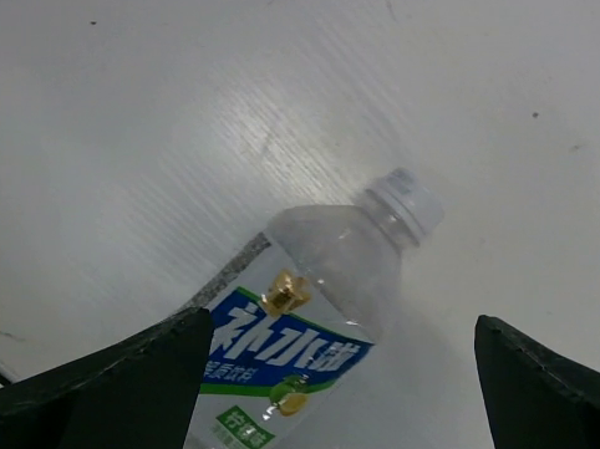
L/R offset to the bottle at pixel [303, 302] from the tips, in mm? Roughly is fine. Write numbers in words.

left: fourteen millimetres

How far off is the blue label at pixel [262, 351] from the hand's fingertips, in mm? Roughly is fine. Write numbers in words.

thirty-nine millimetres

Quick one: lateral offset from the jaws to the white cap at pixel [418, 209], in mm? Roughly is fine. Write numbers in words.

right: thirty-two millimetres

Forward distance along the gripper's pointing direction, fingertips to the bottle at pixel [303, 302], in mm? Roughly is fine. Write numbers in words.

eighteen millimetres

